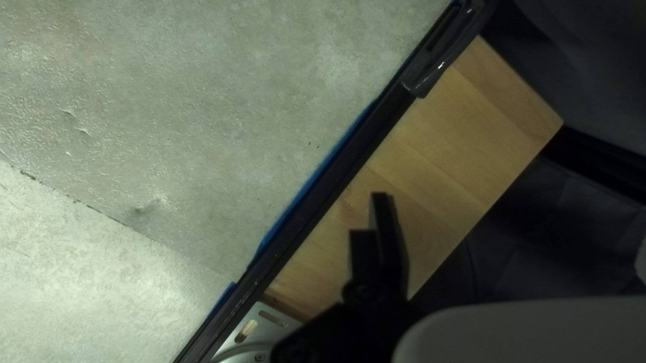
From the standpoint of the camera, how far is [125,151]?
346 mm

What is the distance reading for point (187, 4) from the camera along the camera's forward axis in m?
0.320

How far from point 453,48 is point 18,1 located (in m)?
0.289

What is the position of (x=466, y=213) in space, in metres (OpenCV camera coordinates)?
(0.134, 0.030, 0.421)

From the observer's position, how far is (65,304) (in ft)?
1.243

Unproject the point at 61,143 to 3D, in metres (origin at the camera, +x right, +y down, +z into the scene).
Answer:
(-0.189, -0.028, 0.336)

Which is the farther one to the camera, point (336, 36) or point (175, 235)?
point (175, 235)

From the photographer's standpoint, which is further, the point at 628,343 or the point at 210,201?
the point at 210,201

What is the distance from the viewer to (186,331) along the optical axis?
408mm

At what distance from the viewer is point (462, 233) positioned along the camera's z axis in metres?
0.427

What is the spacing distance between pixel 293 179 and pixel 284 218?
0.035 metres

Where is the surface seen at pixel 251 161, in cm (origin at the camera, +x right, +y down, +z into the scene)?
(-5.7, -1.6, 36.6)

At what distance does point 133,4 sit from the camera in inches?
12.35

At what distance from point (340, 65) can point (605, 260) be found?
1.509 m

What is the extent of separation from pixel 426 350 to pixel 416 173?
1.095ft

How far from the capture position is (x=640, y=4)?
10.02 inches

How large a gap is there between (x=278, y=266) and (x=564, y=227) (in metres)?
1.311

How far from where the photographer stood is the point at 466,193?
0.414m

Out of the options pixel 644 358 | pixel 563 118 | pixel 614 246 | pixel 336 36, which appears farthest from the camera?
pixel 614 246

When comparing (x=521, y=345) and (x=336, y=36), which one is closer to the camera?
(x=521, y=345)

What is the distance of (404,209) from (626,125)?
0.184 meters

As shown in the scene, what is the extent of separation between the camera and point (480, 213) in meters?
0.424

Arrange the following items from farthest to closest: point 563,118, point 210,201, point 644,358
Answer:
point 563,118, point 210,201, point 644,358
